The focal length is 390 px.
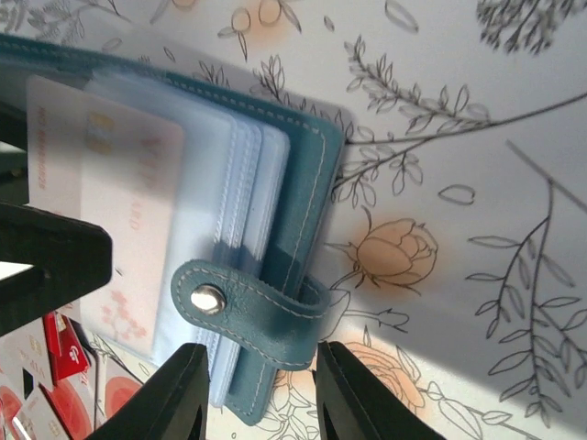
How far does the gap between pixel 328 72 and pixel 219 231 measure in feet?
0.159

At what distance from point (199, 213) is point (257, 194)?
1.9 cm

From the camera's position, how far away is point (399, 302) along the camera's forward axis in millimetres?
99

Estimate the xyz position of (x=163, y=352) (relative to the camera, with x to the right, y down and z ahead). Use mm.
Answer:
(-45, 45, 131)

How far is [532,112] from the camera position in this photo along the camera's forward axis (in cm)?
7.7

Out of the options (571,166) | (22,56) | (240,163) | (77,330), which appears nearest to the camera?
(571,166)

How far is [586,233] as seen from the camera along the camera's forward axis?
7.7 cm

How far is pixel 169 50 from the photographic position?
0.116 metres

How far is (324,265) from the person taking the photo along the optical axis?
107 mm

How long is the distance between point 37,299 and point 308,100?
0.261ft

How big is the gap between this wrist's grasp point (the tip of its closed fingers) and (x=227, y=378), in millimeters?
34

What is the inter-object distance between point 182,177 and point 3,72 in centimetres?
7.2

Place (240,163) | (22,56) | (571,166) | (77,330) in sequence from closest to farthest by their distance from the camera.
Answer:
(571,166) < (240,163) < (22,56) < (77,330)

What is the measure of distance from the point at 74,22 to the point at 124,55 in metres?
0.029

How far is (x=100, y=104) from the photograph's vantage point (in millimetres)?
107

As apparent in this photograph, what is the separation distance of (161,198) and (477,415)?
0.097 m

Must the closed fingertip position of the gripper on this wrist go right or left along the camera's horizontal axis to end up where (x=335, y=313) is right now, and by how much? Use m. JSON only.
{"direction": "right", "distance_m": 0.018}

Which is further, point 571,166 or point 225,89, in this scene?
point 225,89

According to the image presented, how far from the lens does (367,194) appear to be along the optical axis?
0.316 feet

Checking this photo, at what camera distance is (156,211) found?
0.368 ft

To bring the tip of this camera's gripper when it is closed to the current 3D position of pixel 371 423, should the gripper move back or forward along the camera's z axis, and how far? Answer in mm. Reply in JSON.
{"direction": "back", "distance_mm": 37}

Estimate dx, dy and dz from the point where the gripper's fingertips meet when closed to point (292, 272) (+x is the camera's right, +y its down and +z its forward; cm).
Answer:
(0.6, -2.1, 1.1)

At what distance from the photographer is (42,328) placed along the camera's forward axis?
0.647ft

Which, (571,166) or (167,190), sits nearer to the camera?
(571,166)

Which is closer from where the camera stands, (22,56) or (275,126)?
(275,126)

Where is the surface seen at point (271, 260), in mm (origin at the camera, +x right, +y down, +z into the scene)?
(-6, 11, 106)

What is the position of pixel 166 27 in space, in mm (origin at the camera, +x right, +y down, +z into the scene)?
(-38, -58, 115)
